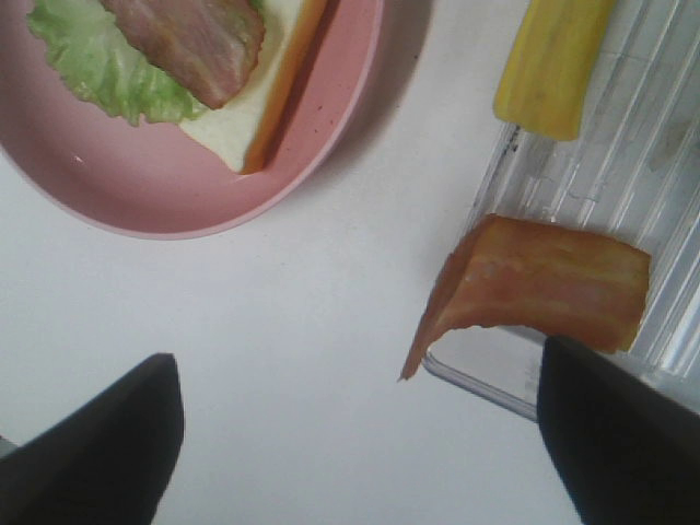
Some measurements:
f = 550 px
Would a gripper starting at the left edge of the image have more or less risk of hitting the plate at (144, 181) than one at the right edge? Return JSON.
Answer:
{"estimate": "more"}
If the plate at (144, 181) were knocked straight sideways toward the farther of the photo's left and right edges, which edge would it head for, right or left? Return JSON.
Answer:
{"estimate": "right"}
